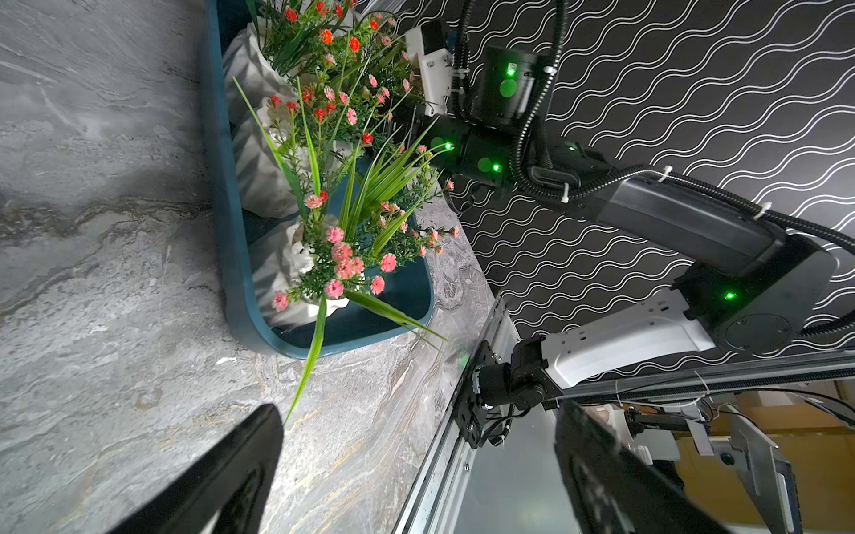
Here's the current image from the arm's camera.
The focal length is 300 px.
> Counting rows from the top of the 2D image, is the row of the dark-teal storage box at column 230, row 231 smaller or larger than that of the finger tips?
smaller
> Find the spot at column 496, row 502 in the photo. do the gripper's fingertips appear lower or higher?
higher
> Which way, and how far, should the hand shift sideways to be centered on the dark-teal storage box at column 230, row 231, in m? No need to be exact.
0.14 meters to the left
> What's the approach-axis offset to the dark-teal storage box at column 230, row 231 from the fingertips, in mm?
143 millimeters
